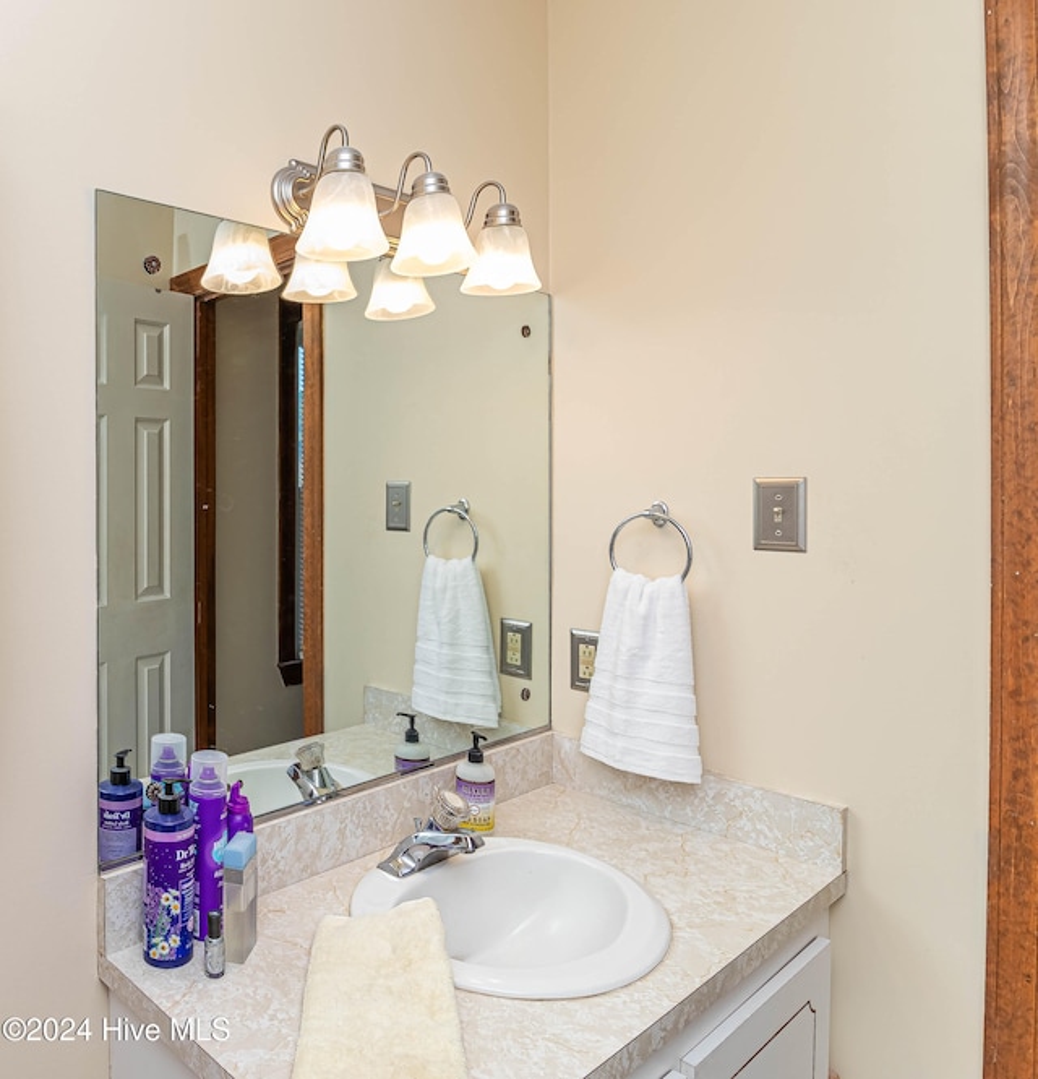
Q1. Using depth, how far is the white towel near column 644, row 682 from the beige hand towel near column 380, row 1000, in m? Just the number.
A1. 0.71

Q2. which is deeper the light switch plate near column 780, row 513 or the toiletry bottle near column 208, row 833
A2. light switch plate

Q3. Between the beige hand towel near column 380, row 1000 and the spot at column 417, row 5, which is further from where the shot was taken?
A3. spot at column 417, row 5

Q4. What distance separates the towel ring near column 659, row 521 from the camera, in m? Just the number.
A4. 2.02

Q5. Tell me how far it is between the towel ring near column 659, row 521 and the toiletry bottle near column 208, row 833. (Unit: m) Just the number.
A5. 0.89

